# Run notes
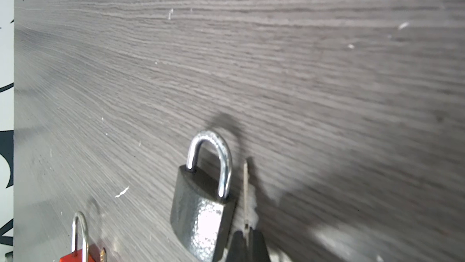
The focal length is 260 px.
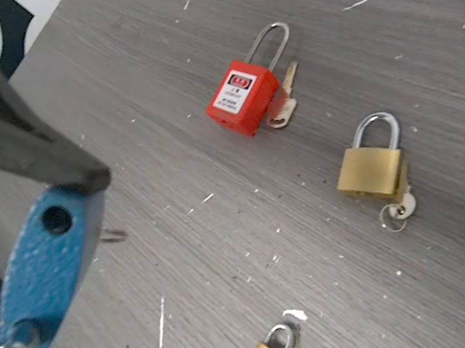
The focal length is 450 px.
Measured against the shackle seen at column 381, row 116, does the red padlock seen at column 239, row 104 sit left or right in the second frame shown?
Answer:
left
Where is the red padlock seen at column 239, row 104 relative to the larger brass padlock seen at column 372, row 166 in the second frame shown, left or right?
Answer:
left
